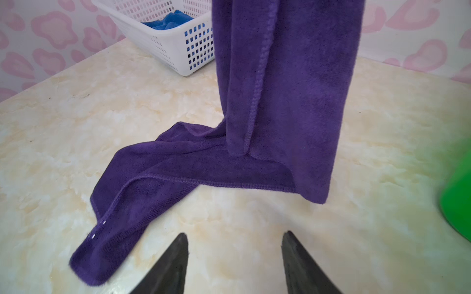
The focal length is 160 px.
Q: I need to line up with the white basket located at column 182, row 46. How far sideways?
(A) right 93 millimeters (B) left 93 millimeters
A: B
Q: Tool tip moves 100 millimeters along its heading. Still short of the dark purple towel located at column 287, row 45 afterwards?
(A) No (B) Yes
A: A
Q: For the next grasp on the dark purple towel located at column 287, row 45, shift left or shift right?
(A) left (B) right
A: B
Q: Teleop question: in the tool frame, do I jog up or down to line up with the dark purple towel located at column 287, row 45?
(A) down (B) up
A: B
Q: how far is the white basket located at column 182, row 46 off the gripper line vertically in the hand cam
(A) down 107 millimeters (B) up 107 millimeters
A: B
